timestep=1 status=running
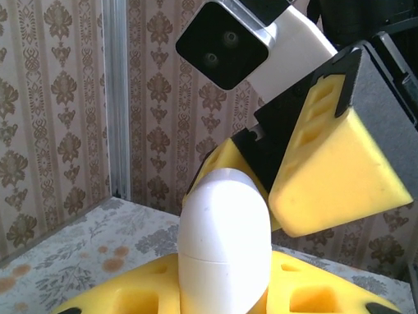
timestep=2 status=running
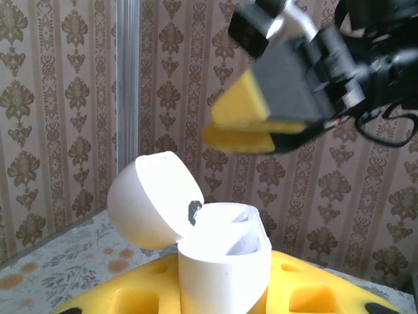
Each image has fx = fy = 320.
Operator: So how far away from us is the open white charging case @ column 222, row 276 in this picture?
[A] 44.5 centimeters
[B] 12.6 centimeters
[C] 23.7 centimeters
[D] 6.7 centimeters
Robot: D
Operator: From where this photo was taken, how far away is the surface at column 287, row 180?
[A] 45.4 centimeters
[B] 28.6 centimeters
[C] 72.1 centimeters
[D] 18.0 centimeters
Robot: C
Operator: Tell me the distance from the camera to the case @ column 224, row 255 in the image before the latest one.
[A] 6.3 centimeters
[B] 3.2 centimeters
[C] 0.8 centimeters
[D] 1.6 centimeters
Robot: A
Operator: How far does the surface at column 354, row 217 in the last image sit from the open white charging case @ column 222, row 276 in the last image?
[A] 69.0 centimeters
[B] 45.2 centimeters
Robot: A
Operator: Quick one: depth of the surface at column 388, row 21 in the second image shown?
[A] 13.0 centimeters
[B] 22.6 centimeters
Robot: B
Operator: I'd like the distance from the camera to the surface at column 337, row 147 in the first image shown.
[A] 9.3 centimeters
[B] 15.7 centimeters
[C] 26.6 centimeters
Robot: A
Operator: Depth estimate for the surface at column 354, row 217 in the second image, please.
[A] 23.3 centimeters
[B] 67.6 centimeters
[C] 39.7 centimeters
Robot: B
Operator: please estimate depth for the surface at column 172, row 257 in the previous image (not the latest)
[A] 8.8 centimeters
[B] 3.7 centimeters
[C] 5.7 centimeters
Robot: A
